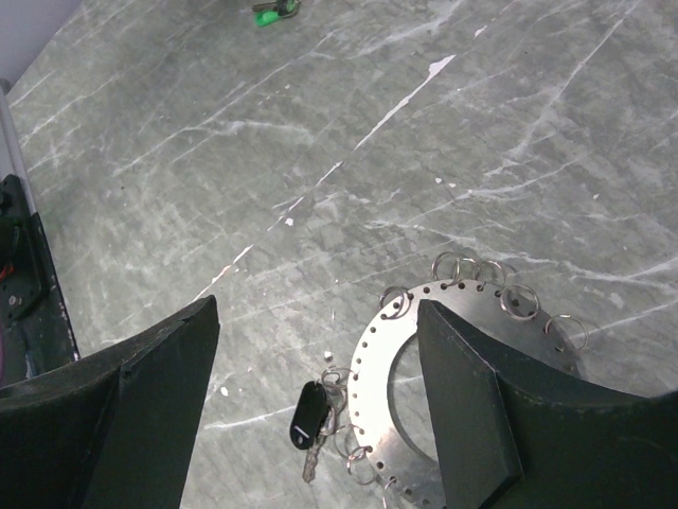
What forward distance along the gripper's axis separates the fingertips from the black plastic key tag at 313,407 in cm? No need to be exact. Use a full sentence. The black plastic key tag at 313,407 lies ahead of the gripper tips, along the gripper axis, by 4 centimetres.
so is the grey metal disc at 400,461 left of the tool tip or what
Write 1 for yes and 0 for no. 0
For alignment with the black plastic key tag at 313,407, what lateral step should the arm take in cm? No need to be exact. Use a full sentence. Lining my fingers up with the black plastic key tag at 313,407 takes a sideways move of 1 centimetre left.
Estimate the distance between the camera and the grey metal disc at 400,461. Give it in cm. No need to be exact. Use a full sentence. Relative to the camera, the grey metal disc at 400,461 sits at a depth of 28 centimetres.
